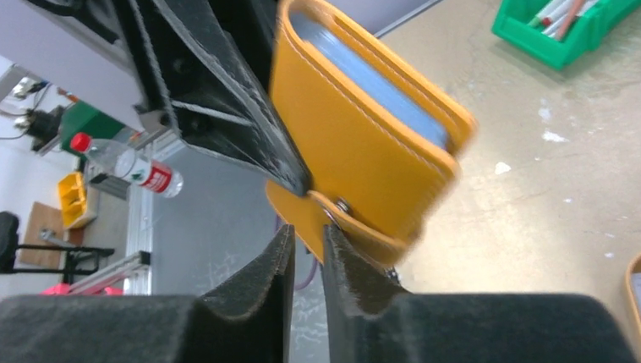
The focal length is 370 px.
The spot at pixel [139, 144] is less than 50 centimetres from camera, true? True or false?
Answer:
False.
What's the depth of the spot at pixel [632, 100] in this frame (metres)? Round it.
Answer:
Around 0.44 metres.
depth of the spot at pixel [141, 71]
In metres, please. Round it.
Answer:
Depth: 0.17 metres.
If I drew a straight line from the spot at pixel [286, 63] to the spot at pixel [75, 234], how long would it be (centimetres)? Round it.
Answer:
Around 300 centimetres.
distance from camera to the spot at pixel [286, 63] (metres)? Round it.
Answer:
0.12 metres from the camera.
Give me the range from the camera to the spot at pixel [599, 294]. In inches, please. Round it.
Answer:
Roughly 15 inches from the viewpoint.
